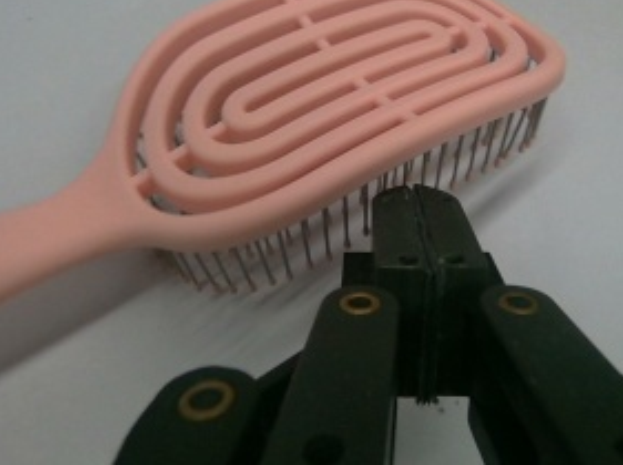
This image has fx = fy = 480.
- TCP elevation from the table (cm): 1.9
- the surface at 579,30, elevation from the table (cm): 0.0
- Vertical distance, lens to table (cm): 12.2
